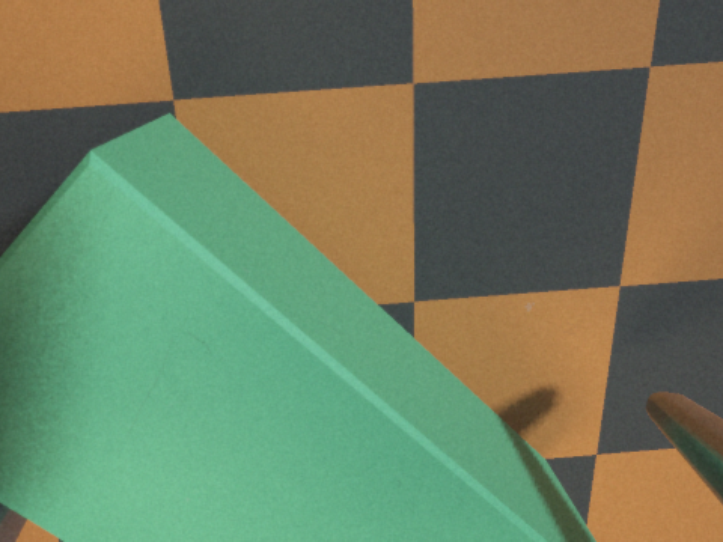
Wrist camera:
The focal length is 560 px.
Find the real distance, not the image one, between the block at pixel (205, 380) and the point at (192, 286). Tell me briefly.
Around 0.011 m, point to point.

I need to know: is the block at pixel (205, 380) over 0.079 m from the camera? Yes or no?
No.

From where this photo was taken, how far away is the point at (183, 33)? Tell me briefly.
Estimated at 0.081 m.

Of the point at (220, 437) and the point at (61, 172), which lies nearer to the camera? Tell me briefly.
The point at (220, 437), by the look of it.

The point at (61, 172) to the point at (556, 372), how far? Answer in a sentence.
They're about 0.094 m apart.

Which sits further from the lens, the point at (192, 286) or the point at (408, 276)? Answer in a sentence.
The point at (408, 276) is deeper.

